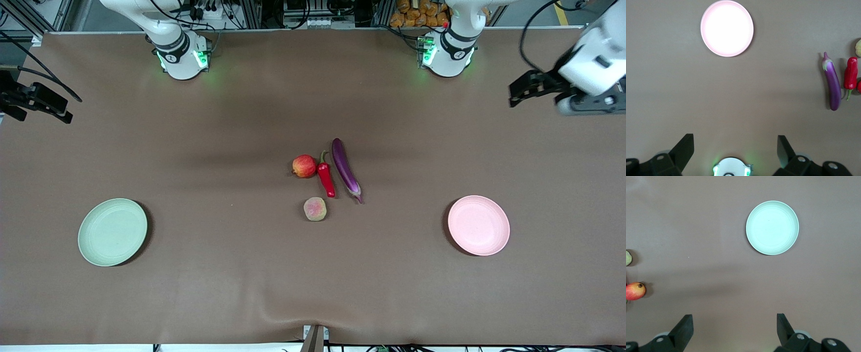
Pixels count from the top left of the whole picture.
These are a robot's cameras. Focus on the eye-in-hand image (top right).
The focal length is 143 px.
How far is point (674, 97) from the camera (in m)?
0.642
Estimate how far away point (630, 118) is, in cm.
68.0
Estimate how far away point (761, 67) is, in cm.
58.7
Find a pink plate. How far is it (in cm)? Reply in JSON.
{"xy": [727, 28], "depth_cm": 54.4}
